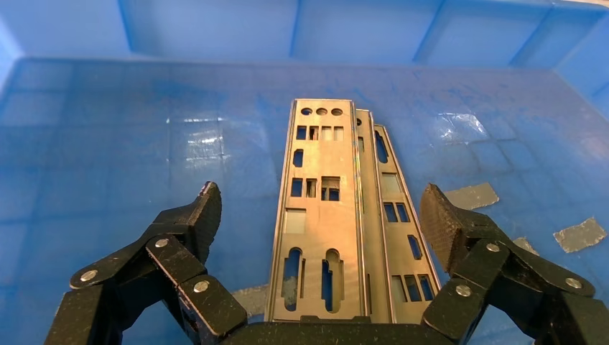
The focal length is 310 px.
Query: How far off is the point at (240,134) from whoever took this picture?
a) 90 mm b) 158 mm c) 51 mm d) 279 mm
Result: d
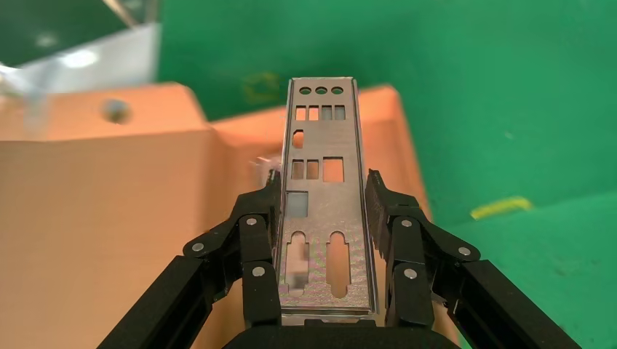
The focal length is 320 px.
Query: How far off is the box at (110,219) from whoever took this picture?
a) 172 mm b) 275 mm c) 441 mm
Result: b
